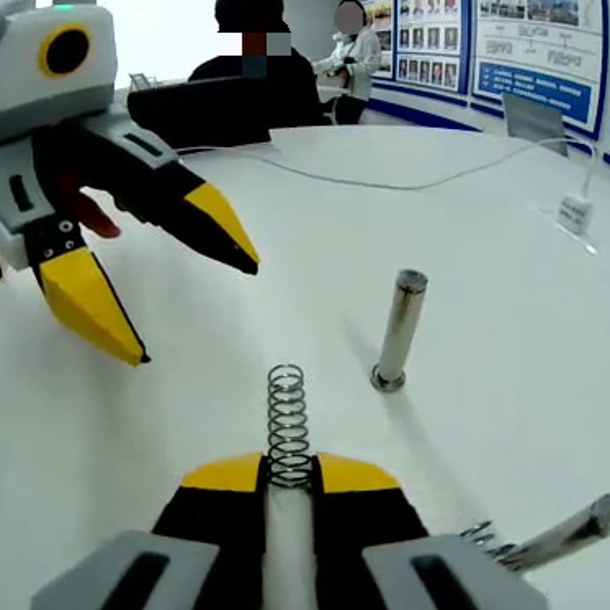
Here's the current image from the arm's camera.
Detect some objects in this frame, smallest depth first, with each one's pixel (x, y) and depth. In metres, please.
- silver metal cylinder: [388, 375], 0.142 m
- white power adapter: [574, 213], 0.270 m
- black laptop: [231, 112], 0.488 m
- gray mesh chair: [527, 120], 1.065 m

